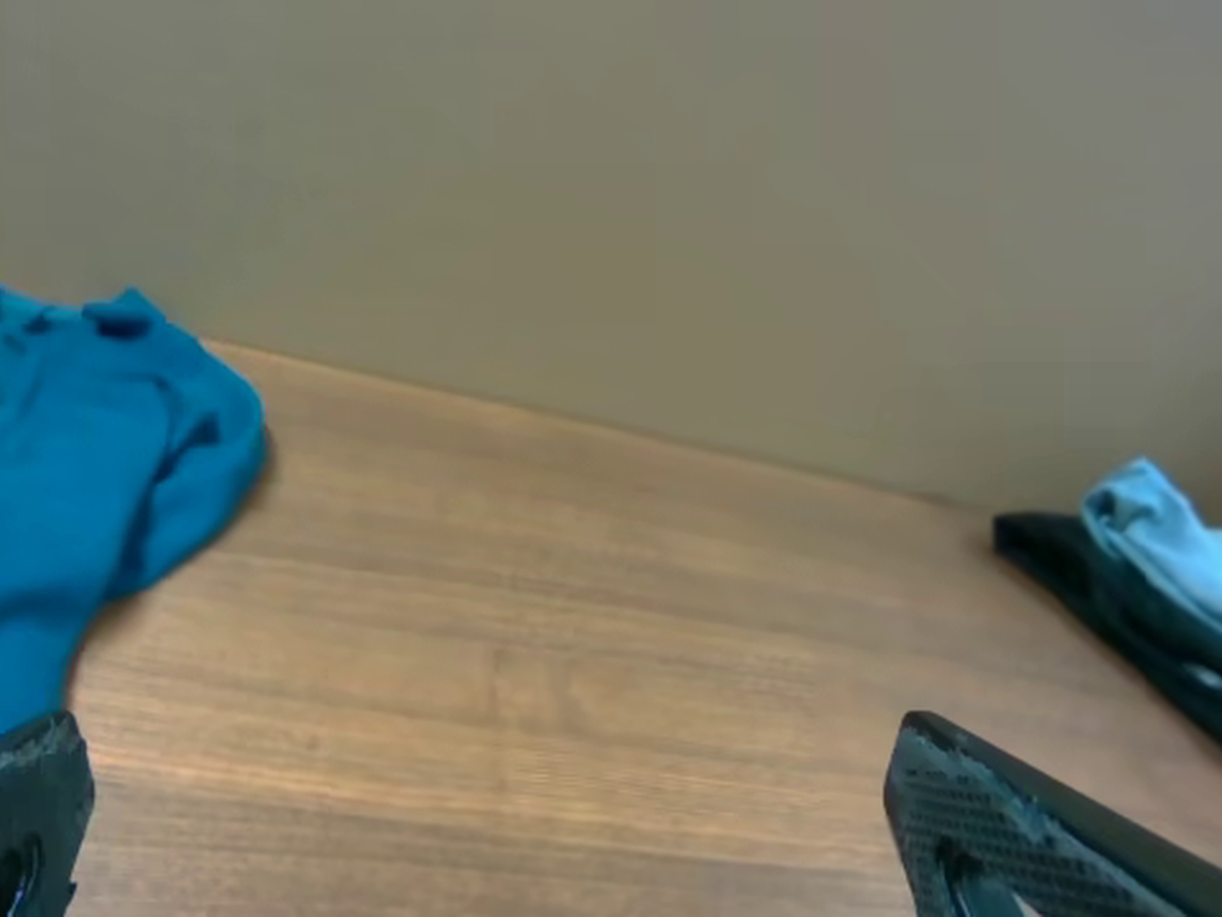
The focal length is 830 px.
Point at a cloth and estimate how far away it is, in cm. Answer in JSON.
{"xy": [1095, 584], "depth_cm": 58.5}
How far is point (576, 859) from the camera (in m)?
0.302
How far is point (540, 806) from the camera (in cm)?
31.9
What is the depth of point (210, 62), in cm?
49.9
